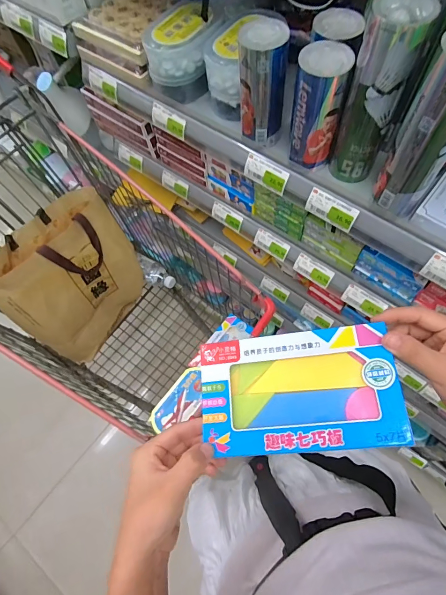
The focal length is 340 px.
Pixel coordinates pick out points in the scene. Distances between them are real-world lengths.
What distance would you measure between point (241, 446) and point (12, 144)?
2.726 feet

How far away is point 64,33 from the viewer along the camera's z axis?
0.678m

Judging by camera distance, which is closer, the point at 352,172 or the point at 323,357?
the point at 323,357

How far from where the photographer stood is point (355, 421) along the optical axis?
272 millimetres

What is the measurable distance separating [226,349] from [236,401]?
0.048 metres

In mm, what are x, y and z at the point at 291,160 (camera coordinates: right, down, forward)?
(108, -214, 542)

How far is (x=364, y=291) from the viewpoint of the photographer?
65.1cm

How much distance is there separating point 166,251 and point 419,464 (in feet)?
3.582

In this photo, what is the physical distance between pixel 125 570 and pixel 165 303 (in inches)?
31.02

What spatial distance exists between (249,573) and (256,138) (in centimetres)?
57.7

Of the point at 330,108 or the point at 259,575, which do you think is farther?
the point at 330,108

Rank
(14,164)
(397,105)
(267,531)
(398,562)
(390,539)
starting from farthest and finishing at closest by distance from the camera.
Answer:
1. (14,164)
2. (397,105)
3. (267,531)
4. (390,539)
5. (398,562)

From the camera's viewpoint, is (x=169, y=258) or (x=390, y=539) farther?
(x=169, y=258)

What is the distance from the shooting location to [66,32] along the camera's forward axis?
67.2 cm

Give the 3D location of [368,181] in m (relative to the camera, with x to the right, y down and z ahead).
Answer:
(0.223, -0.177, 0.525)

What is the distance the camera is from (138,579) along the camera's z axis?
25.8 centimetres

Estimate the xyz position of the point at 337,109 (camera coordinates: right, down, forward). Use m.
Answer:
(0.150, -0.245, 0.454)

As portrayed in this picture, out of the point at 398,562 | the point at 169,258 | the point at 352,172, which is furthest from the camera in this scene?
the point at 169,258

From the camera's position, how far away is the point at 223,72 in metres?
0.550

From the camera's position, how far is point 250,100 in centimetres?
50.6

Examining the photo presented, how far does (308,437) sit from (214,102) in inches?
22.07

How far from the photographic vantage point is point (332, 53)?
0.429 m

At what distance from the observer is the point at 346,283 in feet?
2.198
